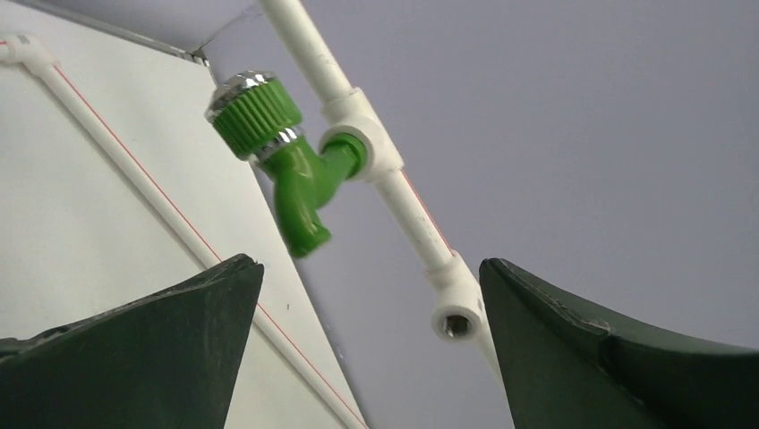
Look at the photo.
Q: If the end effector travels 0.8 inches straight along where it's pointed, does it stop short of the empty threaded tee at <456, 318>? Write 1 for yes and 0 for no.
A: 1
Q: Give the horizontal offset in the image from the fingertips to the empty threaded tee at <456, 318>. Measure in inches. Use signs: + is right.
A: 2.5
Q: Find: distance between gripper tips and the white tee at <362, 134>. Measure in inches.
A: 4.2
